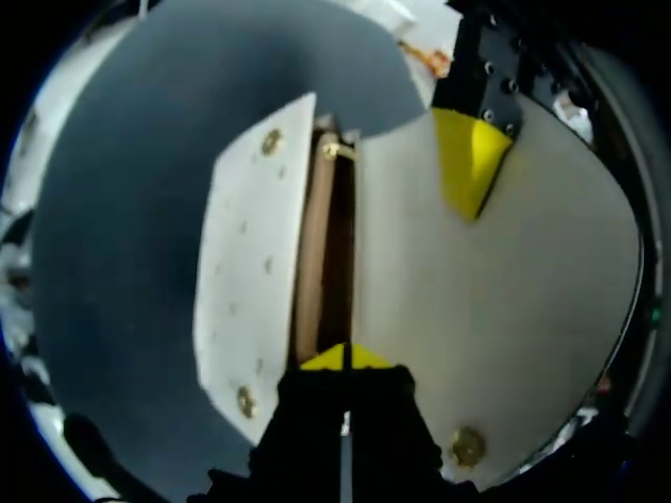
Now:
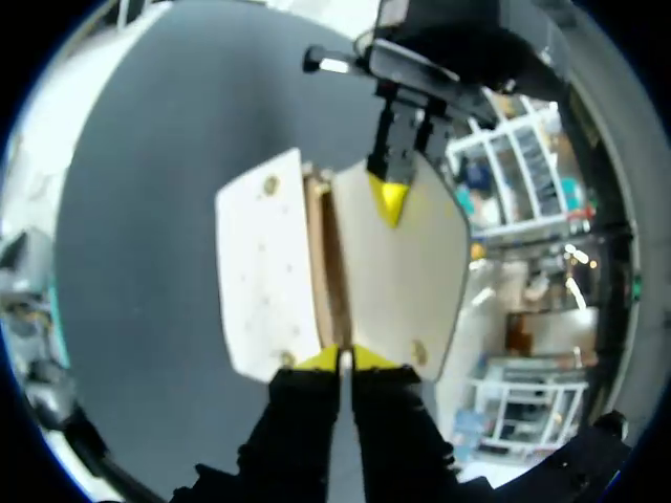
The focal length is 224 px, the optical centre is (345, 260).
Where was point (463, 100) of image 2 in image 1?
moved
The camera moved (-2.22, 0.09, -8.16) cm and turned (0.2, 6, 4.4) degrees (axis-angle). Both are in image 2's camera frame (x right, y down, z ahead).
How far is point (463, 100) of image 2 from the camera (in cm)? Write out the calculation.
Match in image 1: it moved, so can't triangulate
Depth ~ 9.7 cm
